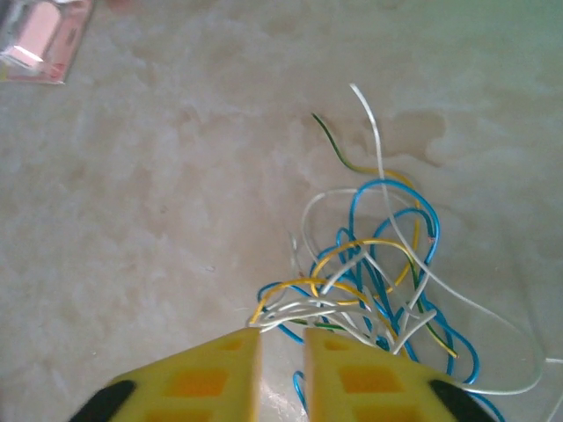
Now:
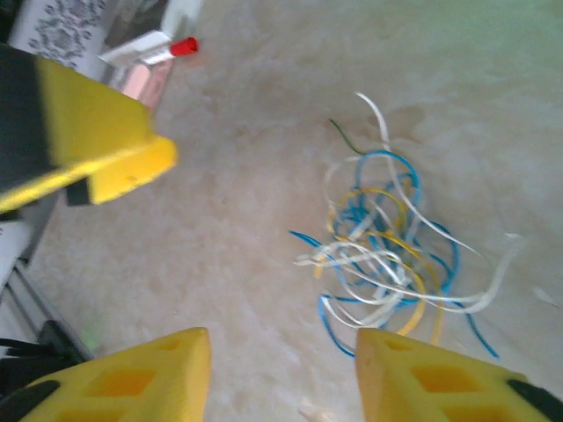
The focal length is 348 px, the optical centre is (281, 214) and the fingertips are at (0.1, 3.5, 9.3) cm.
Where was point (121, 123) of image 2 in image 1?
out of view
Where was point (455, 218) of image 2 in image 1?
[482, 279]
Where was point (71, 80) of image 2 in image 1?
out of view
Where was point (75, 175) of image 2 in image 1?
out of view
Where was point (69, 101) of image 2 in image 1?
out of view
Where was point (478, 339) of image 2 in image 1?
out of view
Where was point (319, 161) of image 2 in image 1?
[296, 172]
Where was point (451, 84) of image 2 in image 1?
[482, 89]
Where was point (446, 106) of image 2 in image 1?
[475, 119]
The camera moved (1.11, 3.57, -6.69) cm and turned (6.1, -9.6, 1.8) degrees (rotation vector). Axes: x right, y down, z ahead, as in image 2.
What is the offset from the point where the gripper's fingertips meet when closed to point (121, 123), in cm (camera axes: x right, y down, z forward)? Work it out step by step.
In image 1: out of view, so can't triangulate
Depth ~ 12.6 cm
Right of the camera = (x - centre x) * depth / focal length = (121 - 281) * 12.6 / 348 = -5.8 cm
Down from the camera = (y - centre y) * depth / focal length = (123 - 214) * 12.6 / 348 = -3.3 cm
From the fingertips = (right, down, depth) - fingertips = (-5.8, -3.3, 12.6) - (0.1, 3.5, 9.3) = (-5.9, -6.8, 3.3) cm
Between the fingers? no
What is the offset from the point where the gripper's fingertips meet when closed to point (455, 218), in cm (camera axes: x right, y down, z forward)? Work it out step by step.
In image 1: (482, 279)
Lens distortion: small
Corrected for the turn = (482, 279) rotated by (-6.1, 9.6, -1.8) degrees = (579, 321)
Shift in x = 579 - 455 = 124 px
Pixels from centre = 579 - 281 = 298 px
Depth = (focal length * move right - pixels from centre * move ahead) / shift = (348 * 1.11 - 298 * (-6.69)) / 124 = (386.28 - (-1993.62)) / 124 = 2379.9 / 124 = 19.2 cm
Right of the camera = (x - centre x) * depth / focal length = (455 - 281) * 19.2 / 348 = 9.6 cm
Down from the camera = (y - centre y) * depth / focal length = (218 - 214) * 19.2 / 348 = 0.2 cm
From the fingertips = (right, down, depth) - fingertips = (9.6, 0.2, 19.2) - (0.1, 3.5, 9.3) = (9.5, -3.3, 9.9) cm
Between the fingers? no
